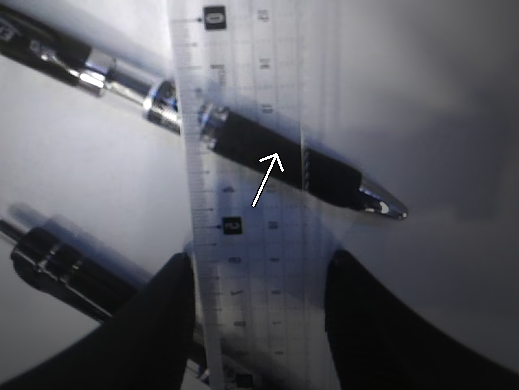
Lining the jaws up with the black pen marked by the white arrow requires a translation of 0.005 meters to the right and 0.038 meters up.
